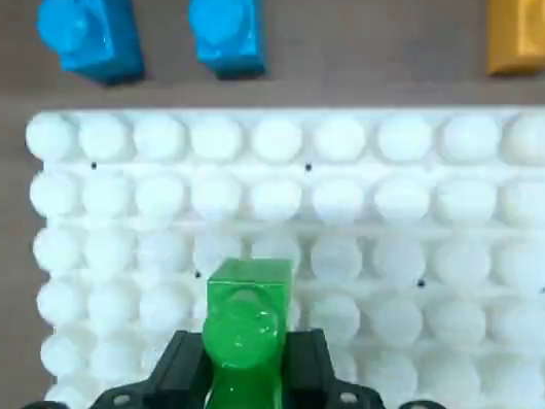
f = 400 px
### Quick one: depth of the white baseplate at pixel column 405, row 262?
202 mm

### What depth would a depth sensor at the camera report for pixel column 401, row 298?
204 mm

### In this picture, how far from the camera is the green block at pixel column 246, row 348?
119 mm

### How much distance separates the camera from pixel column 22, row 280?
268 mm

